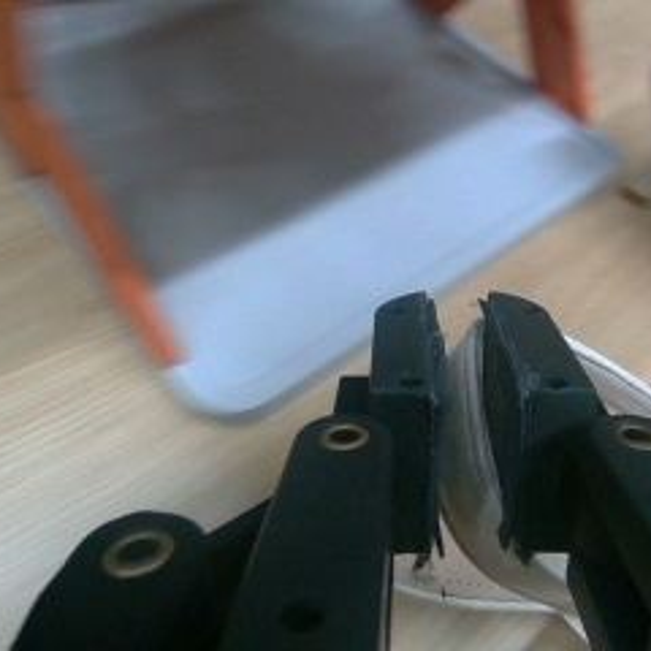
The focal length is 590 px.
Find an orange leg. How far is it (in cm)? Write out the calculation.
Pixel: (562, 44)
Edge pixels: (532, 64), (583, 57)
Span in the image = √((583 − 532)² + (64 − 57)²) = 51 px
Actual span ≈ 2.7 cm
Distance from the camera = focal length × actual span / span in the image = 590 × 2.7 / 51 = 31.2 cm
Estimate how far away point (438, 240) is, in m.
0.25
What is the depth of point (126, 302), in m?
0.19
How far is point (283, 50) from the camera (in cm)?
30.8
